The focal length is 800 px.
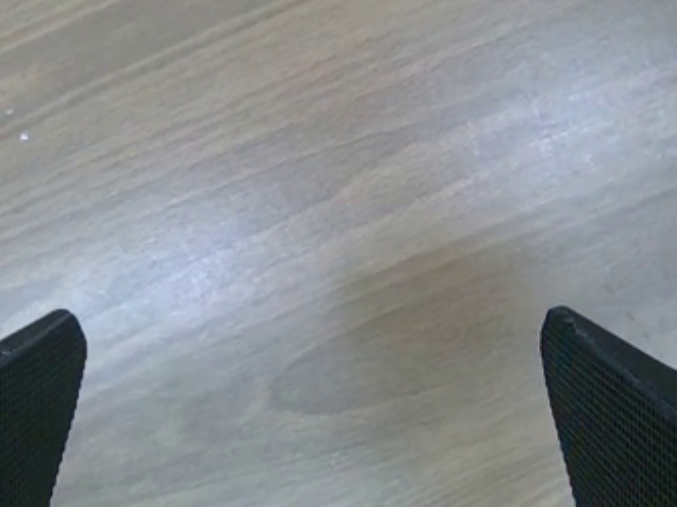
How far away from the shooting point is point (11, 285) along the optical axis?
0.947 feet

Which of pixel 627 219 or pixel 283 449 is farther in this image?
pixel 283 449

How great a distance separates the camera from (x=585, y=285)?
0.843 ft

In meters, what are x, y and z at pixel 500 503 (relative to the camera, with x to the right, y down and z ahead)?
(0.053, 0.082, 0.264)

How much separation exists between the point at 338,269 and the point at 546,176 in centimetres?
7.5

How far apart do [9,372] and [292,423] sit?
0.164 metres

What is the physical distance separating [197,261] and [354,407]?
0.242ft

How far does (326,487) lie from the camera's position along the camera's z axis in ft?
0.894

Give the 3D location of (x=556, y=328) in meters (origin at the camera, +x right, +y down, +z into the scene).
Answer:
(0.039, 0.013, 0.141)

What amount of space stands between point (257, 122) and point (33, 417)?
0.536 feet

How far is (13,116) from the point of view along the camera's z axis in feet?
0.939

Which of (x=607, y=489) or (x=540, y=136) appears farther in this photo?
(x=540, y=136)

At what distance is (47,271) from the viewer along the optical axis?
28.6cm

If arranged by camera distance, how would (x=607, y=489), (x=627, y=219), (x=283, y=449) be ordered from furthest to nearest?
(x=283, y=449) → (x=627, y=219) → (x=607, y=489)

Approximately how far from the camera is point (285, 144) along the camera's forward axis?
10.66 inches

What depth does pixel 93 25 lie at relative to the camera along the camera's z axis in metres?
0.280

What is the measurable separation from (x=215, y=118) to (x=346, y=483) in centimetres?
13.3

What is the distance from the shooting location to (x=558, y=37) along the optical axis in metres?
0.256

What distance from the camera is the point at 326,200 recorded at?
0.884ft

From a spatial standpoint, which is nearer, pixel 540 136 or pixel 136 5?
pixel 540 136

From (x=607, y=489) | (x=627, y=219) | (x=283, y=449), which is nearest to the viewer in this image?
(x=607, y=489)

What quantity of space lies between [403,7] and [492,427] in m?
0.143

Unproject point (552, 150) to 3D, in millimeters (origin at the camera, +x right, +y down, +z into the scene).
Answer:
(70, -34, 257)
